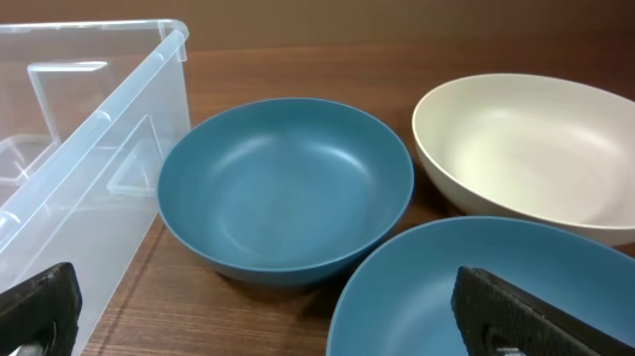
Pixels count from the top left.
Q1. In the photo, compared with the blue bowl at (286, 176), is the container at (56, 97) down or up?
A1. up

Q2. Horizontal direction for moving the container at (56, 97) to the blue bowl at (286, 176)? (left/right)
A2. right

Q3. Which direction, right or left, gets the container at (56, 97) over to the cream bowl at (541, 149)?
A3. right

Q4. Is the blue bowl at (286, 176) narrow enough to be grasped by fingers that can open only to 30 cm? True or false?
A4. true

